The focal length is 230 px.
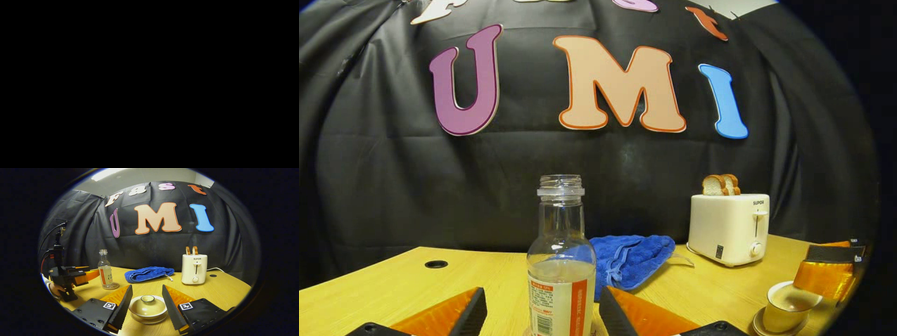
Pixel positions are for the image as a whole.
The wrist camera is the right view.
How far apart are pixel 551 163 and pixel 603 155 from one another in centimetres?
13.0

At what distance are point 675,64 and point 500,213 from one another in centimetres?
71.6

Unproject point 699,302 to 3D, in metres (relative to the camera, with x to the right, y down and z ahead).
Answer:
(0.154, 0.195, 0.236)

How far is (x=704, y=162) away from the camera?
595 millimetres

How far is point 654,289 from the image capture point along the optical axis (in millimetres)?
294

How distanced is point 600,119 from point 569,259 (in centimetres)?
45.5

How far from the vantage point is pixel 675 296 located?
10.40 inches

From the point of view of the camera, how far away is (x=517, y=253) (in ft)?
1.603

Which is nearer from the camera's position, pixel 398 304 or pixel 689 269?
pixel 398 304

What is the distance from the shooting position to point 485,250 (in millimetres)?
481

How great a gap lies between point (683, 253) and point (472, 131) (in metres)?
0.616

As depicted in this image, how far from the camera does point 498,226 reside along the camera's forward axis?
49.2 centimetres

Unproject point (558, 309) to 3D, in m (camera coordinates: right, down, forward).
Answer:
(-0.024, 0.120, 0.137)

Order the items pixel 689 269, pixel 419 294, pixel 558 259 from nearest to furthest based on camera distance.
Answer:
pixel 558 259
pixel 419 294
pixel 689 269

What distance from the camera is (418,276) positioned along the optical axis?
0.864 ft

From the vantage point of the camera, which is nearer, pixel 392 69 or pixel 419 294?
pixel 419 294

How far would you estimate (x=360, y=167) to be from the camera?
38.7cm

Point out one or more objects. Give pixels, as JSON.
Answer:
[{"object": "water bottle", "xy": [562, 274]}]
